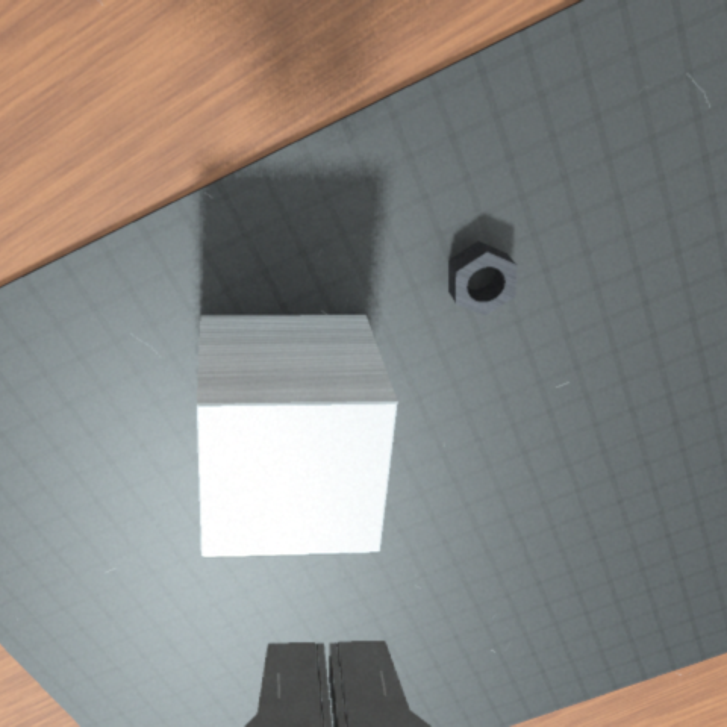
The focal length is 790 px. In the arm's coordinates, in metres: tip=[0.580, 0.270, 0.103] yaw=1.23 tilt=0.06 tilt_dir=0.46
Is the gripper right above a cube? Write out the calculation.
Cube: at (293, 435)
Where the gripper would land: (303, 499)
Gap right in the picture ≈ -0.003 m
Gap up in the picture ≈ 0.019 m
Picture right, in the arm's axes = (cos(yaw), sin(yaw)) = (cos(1.23), sin(1.23)) = (0.334, 0.942)
Picture up, in the arm's axes = (-sin(yaw), cos(yaw)) = (-0.942, 0.334)
Move = gap right * picture right + gap up * picture up = -0.003 * (0.334, 0.942) + 0.019 * (-0.942, 0.334) = (-0.019, 0.004) m
Target = tip + move = (0.580, 0.270) + (-0.019, 0.004) = (0.561, 0.274) m
Distance to move = sqrt((-0.019)^2 + 0.004^2) = 0.019 m
Lined up (within 0.02 m)? 0.019 < 0.02, so yes
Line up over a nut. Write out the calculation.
Nut: at (489, 293)
Where the gripper would land: (303, 499)
Gap right in the picture ≈ 0.055 m
Gap up in the picture ≈ 0.033 m
Picture right, in the arm's axes = (cos(yaw), sin(yaw)) = (cos(1.23), sin(1.23)) = (0.334, 0.942)
Picture up, in the arm's axes = (-sin(yaw), cos(yaw)) = (-0.942, 0.334)
Move = gap right * picture right + gap up * picture up = 0.055 * (0.334, 0.942) + 0.033 * (-0.942, 0.334) = (-0.013, 0.063) m
Target = tip + move = (0.580, 0.270) + (-0.013, 0.063) = (0.567, 0.333) m
Distance to move = sqrt((-0.013)^2 + 0.063^2) = 0.064 m
Lined up before the move (within 0.02 m)? 0.064 >= 0.02, so no
